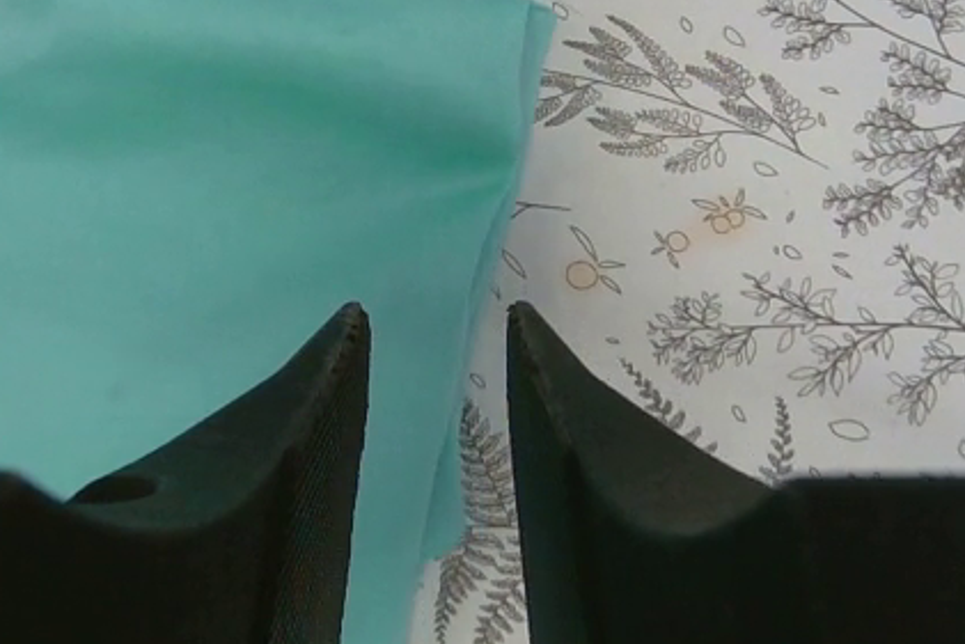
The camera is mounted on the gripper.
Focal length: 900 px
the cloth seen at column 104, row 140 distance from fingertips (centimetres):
14.4
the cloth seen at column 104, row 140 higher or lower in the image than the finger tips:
higher
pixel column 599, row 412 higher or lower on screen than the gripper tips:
lower
